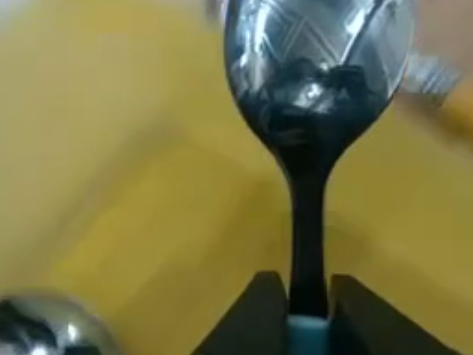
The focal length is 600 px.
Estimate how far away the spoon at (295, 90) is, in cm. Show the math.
True span ~ 2.4 cm
Edge pixels: (227, 72), (379, 114)
Span in the image = sqrt((379 - 227)**2 + (114 - 72)**2) = 158 px
Depth = focal length * true span / span in the image = 600 * 2.4 / 158 = 9.1 cm
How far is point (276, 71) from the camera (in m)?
0.089
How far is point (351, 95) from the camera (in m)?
0.088
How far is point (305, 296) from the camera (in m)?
0.096
